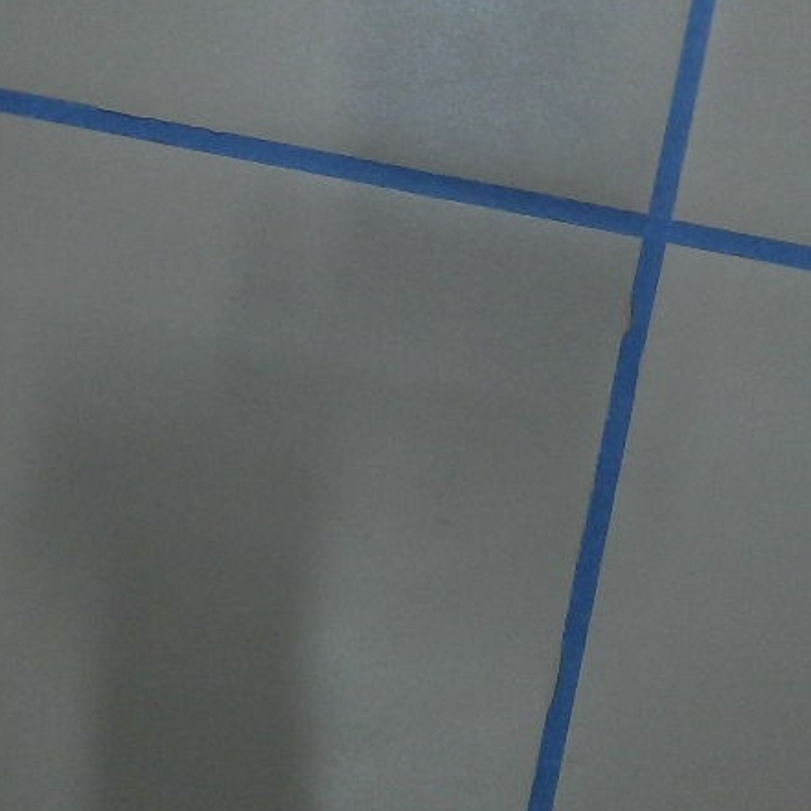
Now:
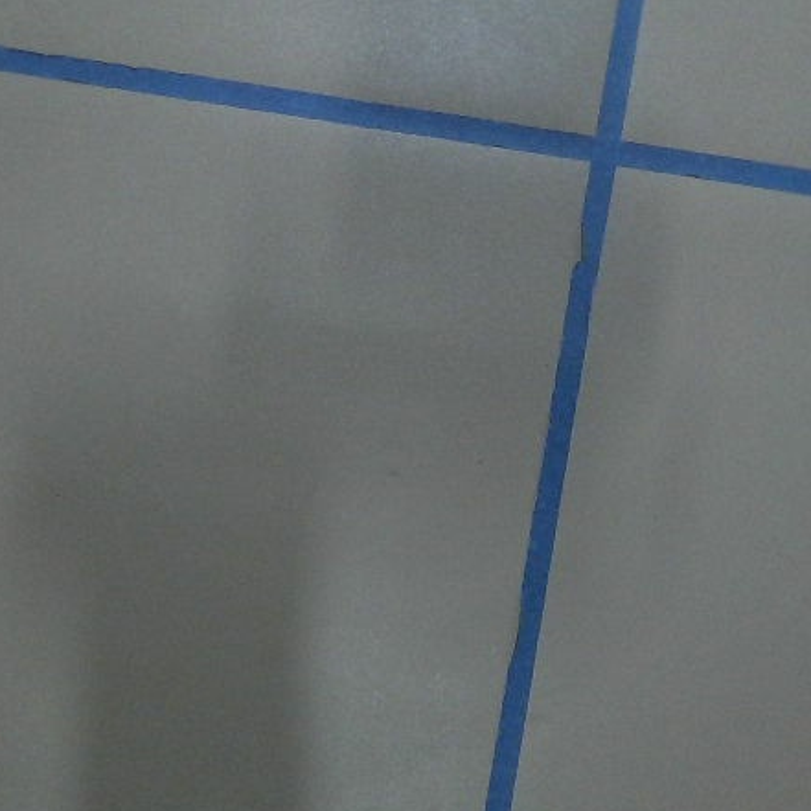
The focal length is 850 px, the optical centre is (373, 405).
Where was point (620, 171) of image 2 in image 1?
[671, 248]
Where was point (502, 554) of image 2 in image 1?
[546, 603]
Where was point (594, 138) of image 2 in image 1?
[647, 216]
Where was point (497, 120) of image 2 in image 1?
[557, 195]
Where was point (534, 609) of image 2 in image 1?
[573, 656]
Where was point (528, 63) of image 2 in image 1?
[589, 143]
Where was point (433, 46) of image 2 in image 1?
[500, 124]
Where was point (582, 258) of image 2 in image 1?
[632, 327]
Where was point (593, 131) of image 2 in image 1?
[646, 209]
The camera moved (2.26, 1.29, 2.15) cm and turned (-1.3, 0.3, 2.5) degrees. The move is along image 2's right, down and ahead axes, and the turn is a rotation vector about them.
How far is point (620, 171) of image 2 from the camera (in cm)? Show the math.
In image 1: (671, 248)
Lens distortion: small
Without the rotation = (671, 248) rotated by (1.3, -0.3, -2.5) degrees = (660, 215)
Parallax in y = 215 - 171 = 44 px
Pixels from centre = 215 - 405 = -190 px
Depth = (focal length * move down - pixels from centre * move ahead) / parallax = (850 * 1.29 - (-190) * 2.15) / 44 = (1096.5 - (-408.5)) / 44 = 1505 / 44 = 34.2 cm
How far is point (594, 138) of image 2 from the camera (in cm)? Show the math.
In image 1: (647, 216)
Lens distortion: small
Without the rotation = (647, 216) rotated by (1.3, -0.3, -2.5) degrees = (635, 184)
Parallax in y = 184 - 138 = 46 px
Pixels from centre = 184 - 405 = -221 px
Depth = (focal length * move down - pixels from centre * move ahead) / parallax = (850 * 1.29 - (-221) * 2.15) / 46 = (1096.5 - (-475.15)) / 46 = 1571.65 / 46 = 34.2 cm
